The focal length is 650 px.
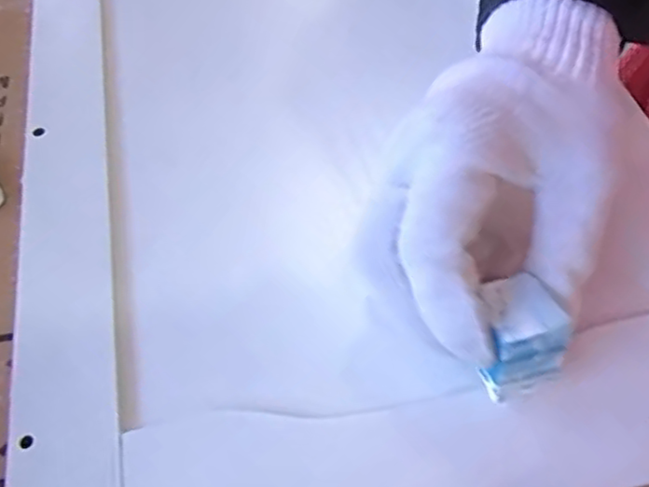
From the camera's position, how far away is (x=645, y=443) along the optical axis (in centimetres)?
22.7

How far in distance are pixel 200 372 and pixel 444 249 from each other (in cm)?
10.7

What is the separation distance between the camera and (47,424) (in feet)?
0.77

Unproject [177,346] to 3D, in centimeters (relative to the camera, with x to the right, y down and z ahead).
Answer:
(-5.9, 4.1, 25.9)

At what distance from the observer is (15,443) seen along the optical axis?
231 mm

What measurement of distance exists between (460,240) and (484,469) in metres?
0.08

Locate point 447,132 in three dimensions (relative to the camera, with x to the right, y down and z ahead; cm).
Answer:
(4.1, -3.7, 21.8)

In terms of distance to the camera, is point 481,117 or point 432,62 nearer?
point 481,117

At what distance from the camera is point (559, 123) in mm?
226

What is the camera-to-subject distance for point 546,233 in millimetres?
231

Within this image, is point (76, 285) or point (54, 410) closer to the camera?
point (54, 410)

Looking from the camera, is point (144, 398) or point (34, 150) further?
point (34, 150)

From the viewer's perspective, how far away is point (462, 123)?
218mm

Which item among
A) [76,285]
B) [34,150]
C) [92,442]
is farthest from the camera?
[34,150]

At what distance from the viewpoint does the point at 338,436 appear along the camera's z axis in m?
0.23

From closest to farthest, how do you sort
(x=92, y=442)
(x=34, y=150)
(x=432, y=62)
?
(x=92, y=442) → (x=34, y=150) → (x=432, y=62)

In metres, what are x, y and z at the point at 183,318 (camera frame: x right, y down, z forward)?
(-0.059, 0.031, 0.271)

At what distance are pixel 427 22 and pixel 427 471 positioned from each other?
0.26 metres

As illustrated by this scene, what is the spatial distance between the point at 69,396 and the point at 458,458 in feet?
0.47

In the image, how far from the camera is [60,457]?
0.23 m

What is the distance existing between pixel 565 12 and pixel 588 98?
0.130ft

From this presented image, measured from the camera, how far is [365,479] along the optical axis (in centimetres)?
22.4

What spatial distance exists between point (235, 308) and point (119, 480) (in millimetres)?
86
